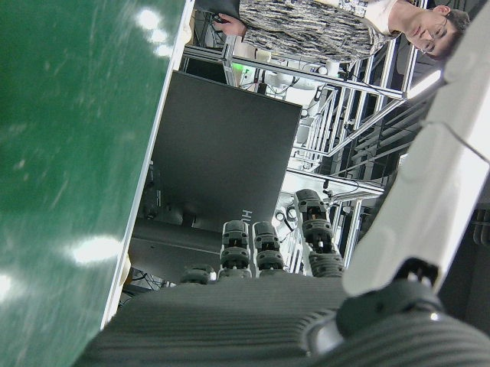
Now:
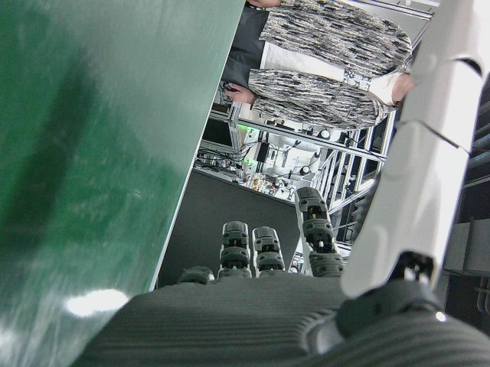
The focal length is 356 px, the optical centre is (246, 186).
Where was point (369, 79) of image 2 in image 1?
[365, 3]
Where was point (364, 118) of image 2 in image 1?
[358, 49]
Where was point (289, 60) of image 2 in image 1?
out of view
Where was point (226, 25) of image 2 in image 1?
out of view
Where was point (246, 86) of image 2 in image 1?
[236, 16]
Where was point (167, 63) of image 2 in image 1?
out of view
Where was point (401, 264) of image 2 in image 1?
on the gripper
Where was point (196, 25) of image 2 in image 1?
out of view
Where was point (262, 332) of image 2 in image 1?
on the gripper
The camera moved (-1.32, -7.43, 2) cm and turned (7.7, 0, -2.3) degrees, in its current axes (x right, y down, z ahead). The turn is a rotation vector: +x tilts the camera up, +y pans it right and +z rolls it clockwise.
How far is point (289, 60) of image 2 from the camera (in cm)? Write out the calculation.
Same point in image 1: out of view, so can't triangulate
Estimated depth: about 148.9 cm
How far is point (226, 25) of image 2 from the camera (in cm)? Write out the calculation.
Same point in image 1: out of view, so can't triangulate
Estimated depth: about 30.7 cm
